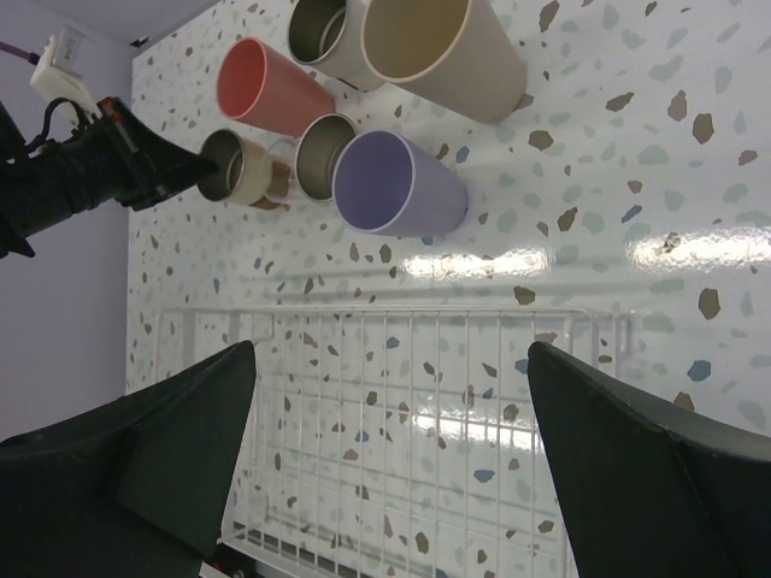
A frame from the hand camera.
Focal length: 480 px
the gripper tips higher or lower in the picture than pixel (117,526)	higher
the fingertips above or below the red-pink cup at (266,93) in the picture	below
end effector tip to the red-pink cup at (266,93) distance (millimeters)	368
